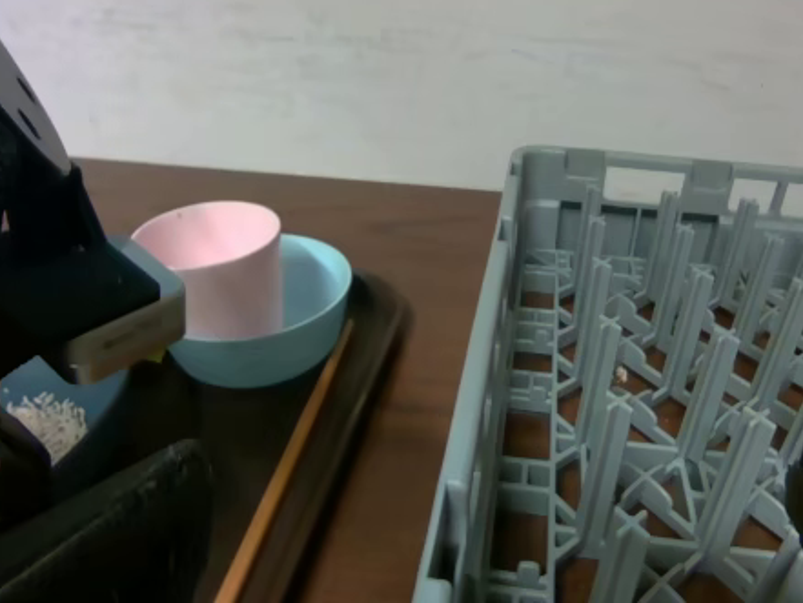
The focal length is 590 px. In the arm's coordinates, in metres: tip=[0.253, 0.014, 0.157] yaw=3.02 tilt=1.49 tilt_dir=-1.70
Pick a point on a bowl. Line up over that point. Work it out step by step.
Bowl: at (255, 363)
Where the gripper would land: below the picture
Gap right in the picture ≈ -0.128 m
Gap up in the picture ≈ 0.195 m
Picture right, in the arm's axes = (cos(yaw), sin(yaw)) = (cos(3.02), sin(3.02)) = (-0.993, 0.121)
Picture up, in the arm's axes = (-sin(yaw), cos(yaw)) = (-0.121, -0.993)
Move = gap right · picture right + gap up · picture up = -0.128 · (-0.993, 0.121) + 0.195 · (-0.121, -0.993) = (0.104, -0.209) m
Target = tip + move = (0.253, 0.014) + (0.104, -0.209) = (0.357, -0.195) m
Distance to move = √(0.104² + (-0.209)²) = 0.233 m
Lined up before the move (within 0.02 m)? 0.233 ≥ 0.02, so no
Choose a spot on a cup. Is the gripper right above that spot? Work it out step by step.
Cup: at (212, 239)
Where the gripper would land: below the picture
Gap right in the picture ≈ -0.163 m
Gap up in the picture ≈ 0.247 m
Picture right, in the arm's axes = (cos(yaw), sin(yaw)) = (cos(3.02), sin(3.02)) = (-0.993, 0.121)
Picture up, in the arm's axes = (-sin(yaw), cos(yaw)) = (-0.121, -0.993)
Move = gap right · picture right + gap up · picture up = -0.163 · (-0.993, 0.121) + 0.247 · (-0.121, -0.993) = (0.132, -0.265) m
Target = tip + move = (0.253, 0.014) + (0.132, -0.265) = (0.385, -0.251) m
Distance to move = √(0.132² + (-0.265)²) = 0.296 m
Lined up (within 0.02 m)? 0.296 ≥ 0.02, so no
